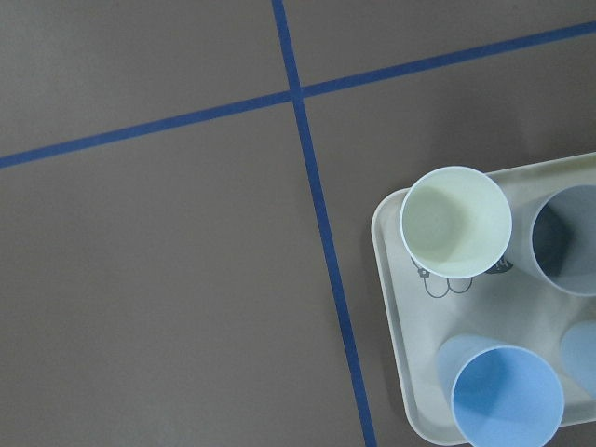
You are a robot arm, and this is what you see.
Estimate the distance between the camera and the point at (541, 50).
Answer:
38.3 centimetres.
Estimate the distance between the camera and the point at (572, 200).
Answer:
33.2 centimetres.
Estimate the distance between the camera and the point at (115, 104).
Answer:
40.1 centimetres.
Estimate the distance between the camera and the point at (357, 19).
Answer:
39.1 centimetres.
Estimate the distance between the camera and the point at (440, 427).
Answer:
38.0 centimetres.
Estimate the distance between the camera and the point at (342, 23).
Answer:
39.2 centimetres.
Kindly provide the distance between the point at (572, 200) and the point at (349, 42).
Answer:
22.8 centimetres.
distance from the point at (115, 104) to the point at (541, 50)?
Answer:
38.9 centimetres.
